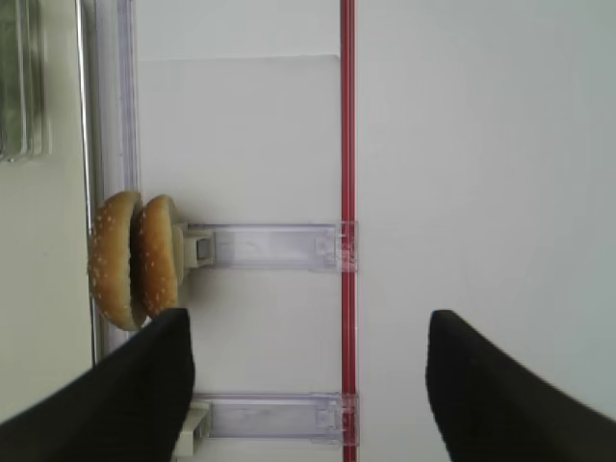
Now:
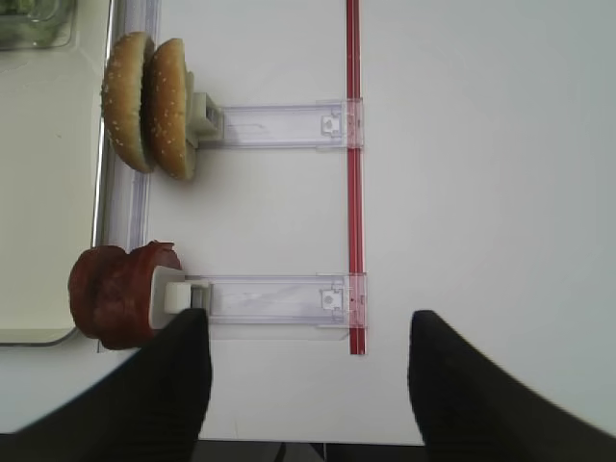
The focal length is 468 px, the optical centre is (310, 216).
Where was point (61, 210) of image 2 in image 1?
[58, 330]
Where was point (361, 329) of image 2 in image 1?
[353, 446]
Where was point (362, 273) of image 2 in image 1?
[355, 395]
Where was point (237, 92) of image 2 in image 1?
[227, 208]
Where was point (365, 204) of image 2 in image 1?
[358, 327]
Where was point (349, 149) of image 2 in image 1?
[343, 272]
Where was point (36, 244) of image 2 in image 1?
[38, 363]
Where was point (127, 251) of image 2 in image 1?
hidden
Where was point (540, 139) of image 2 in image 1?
[534, 264]
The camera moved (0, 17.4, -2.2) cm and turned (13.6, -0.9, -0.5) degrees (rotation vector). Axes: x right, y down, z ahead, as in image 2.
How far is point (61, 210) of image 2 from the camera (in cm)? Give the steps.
Match in image 1: (58, 330)
Lens distortion: small
Without the rotation = (58, 330) rotated by (-13.6, 0.9, 0.5) degrees = (43, 453)
Parallax in y = 453 − 210 = 243 px
Pixels from centre = 453 − 216 = 237 px
Depth = (focal length × move down − pixels from centre × move ahead) / parallax = (468 × 17.4 − 237 × (-2.2)) / 243 = (8143.2 − (-521.4)) / 243 = 8664.6 / 243 = 35.7 cm
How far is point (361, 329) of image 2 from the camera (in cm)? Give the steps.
Match in image 1: (353, 446)
Lens distortion: small
Without the rotation = (353, 446) rotated by (-13.6, 0.9, 0.5) degrees = (365, 607)
Parallax in y = 607 − 329 = 278 px
Pixels from centre = 607 − 216 = 391 px
Depth = (focal length × move down − pixels from centre × move ahead) / parallax = (468 × 17.4 − 391 × (-2.2)) / 278 = (8143.2 − (-860.2)) / 278 = 9003.4 / 278 = 32.4 cm
